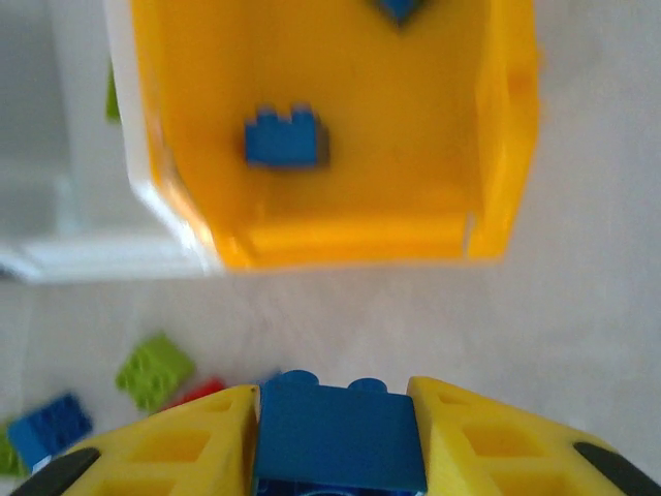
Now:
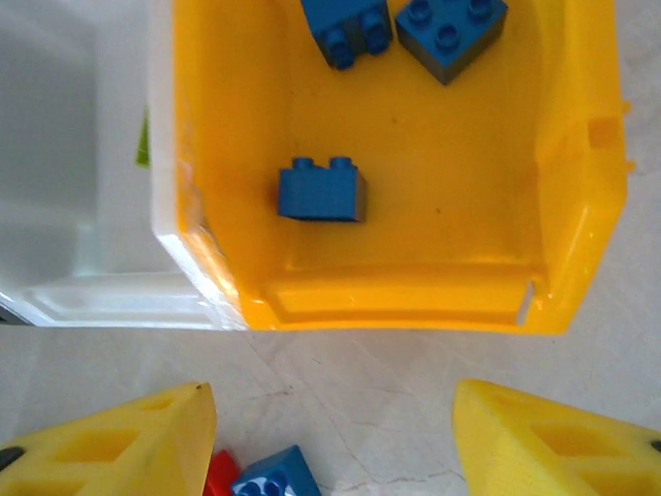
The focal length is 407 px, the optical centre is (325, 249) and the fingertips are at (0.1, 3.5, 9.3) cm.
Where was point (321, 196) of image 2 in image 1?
[285, 148]
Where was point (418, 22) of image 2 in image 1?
out of view
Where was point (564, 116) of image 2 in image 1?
[490, 67]
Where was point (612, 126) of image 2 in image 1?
[527, 76]
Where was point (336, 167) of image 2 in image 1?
[297, 122]
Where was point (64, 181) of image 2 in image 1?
[33, 134]
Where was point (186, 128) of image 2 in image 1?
[151, 88]
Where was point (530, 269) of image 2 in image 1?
[469, 206]
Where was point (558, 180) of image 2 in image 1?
[488, 126]
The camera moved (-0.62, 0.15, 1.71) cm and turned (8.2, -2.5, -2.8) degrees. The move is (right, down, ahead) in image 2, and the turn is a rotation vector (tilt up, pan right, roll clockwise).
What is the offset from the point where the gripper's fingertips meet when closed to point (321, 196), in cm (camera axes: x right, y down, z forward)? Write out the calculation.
In image 1: (285, 148)
Lens distortion: small
Corrected for the turn = (285, 148) rotated by (-8.2, 2.5, 2.8) degrees = (307, 207)
Parallax in x = 307 - 321 = -14 px
Pixels from centre = 307 - 325 = -18 px
Depth = (focal length · move right - pixels from centre · move ahead) / parallax = (407 · (-0.62) - (-18) · 1.71) / (-14) = (-252.34 - (-30.78)) / (-14) = -221.56 / (-14) = 15.8 cm
Right of the camera = (x - centre x) · depth / focal length = (321 - 325) · 15.8 / 407 = -0.2 cm
Down from the camera = (y - centre y) · depth / focal length = (196 - 249) · 15.8 / 407 = -2.1 cm
Offset = (right, down, depth) - fingertips = (-0.2, -2.1, 15.8) - (0.1, 3.5, 9.3) = (-0.3, -5.6, 6.5) cm
Between the fingers? no
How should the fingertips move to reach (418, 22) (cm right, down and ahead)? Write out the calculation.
In image 1: out of view, so can't triangulate
Estimated depth ≈ 15.9 cm
Right of the camera = (x - centre x) · depth / focal length = (418 - 325) · 15.9 / 407 = 3.6 cm
Down from the camera = (y - centre y) · depth / focal length = (22 - 249) · 15.9 / 407 = -8.9 cm
Offset = (right, down, depth) - fingertips = (3.6, -8.9, 15.9) - (0.1, 3.5, 9.3) = (3.5, -12.4, 6.6) cm
Between the fingers? no
